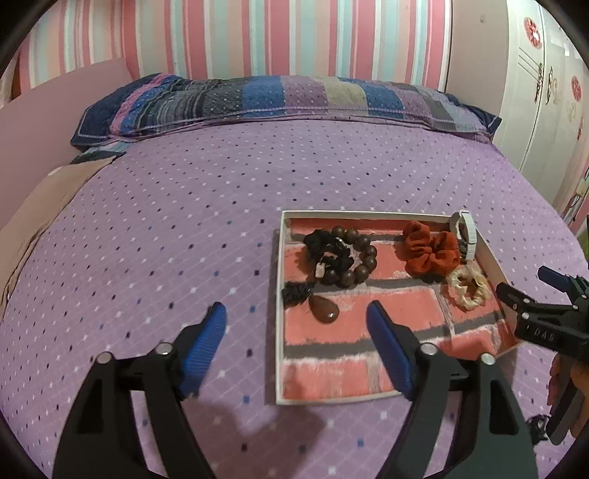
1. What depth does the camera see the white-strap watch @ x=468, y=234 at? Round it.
27 centimeters.
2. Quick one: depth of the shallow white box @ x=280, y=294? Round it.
23 centimeters.
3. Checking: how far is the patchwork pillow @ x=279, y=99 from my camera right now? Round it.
74 centimeters.
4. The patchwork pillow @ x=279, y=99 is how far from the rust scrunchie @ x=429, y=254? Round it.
77 centimeters.
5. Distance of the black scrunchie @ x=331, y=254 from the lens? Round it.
28 centimeters.
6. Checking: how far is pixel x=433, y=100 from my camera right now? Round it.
82 centimeters.
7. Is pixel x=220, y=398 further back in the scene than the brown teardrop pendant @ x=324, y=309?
No.
